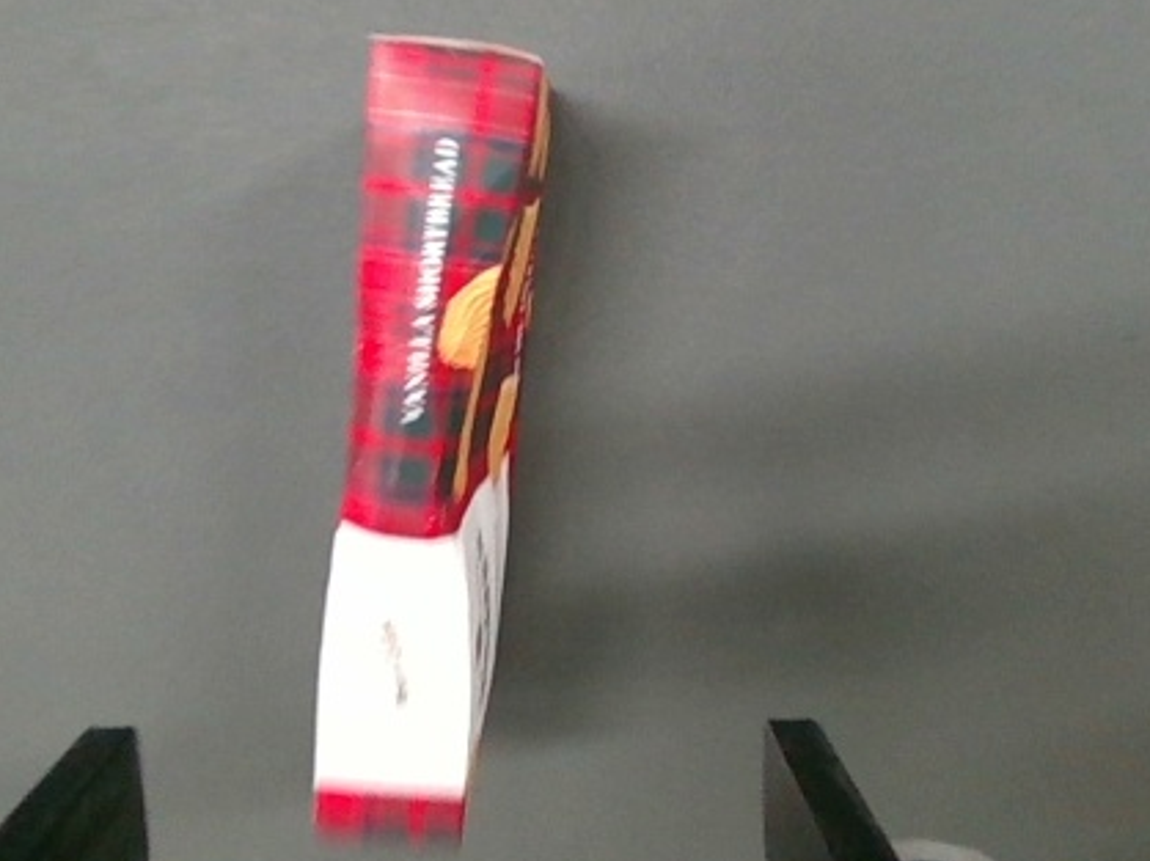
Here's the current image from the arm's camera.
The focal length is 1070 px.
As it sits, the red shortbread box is 11 cm tall.
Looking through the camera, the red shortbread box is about 25 cm away.
